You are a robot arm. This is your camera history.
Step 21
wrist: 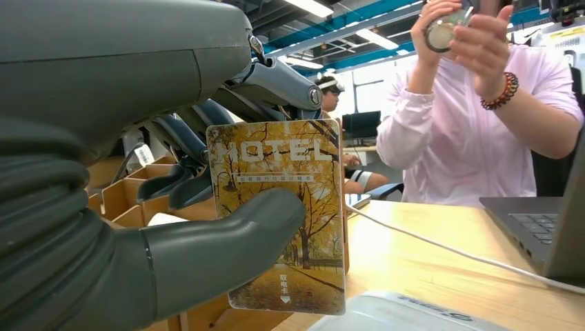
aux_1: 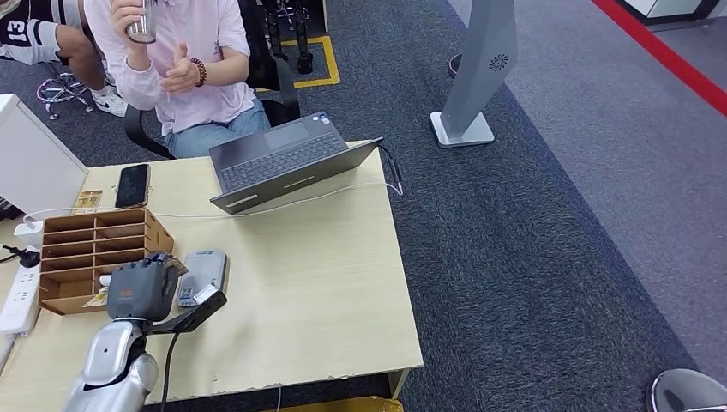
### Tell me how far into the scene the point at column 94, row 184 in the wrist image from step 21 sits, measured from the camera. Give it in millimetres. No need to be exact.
903 mm

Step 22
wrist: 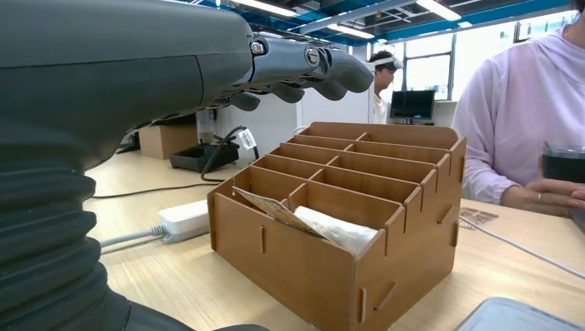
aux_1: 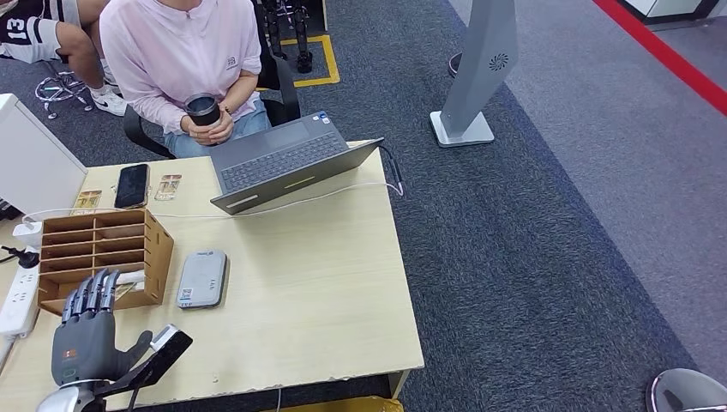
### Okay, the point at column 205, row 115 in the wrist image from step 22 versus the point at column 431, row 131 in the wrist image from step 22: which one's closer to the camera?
The point at column 431, row 131 in the wrist image from step 22

